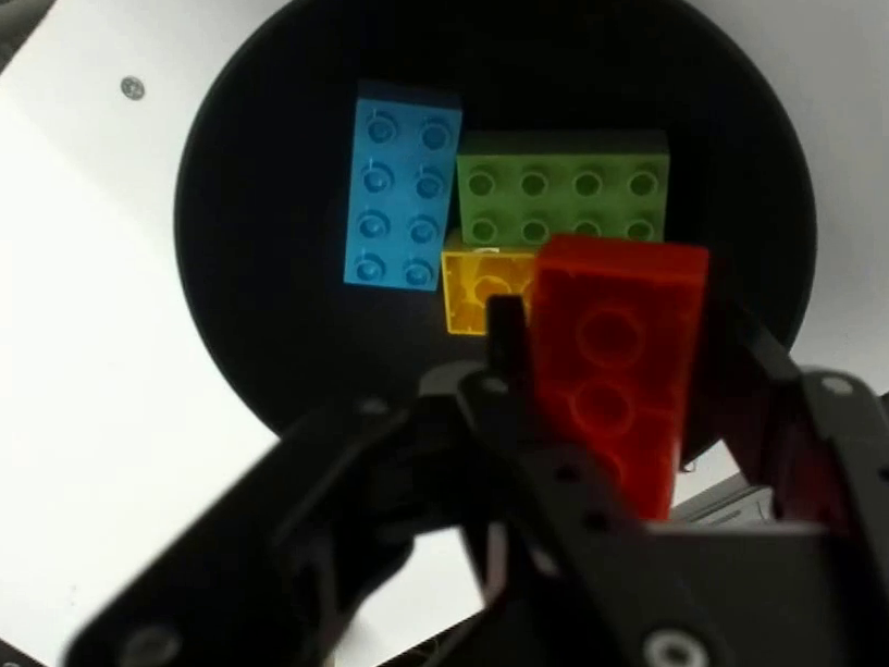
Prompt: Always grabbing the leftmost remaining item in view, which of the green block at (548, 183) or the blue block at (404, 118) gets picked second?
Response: The green block

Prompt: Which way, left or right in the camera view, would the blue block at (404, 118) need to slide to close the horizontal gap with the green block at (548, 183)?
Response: Right

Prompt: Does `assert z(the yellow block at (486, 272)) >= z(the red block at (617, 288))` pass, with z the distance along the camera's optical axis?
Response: Yes

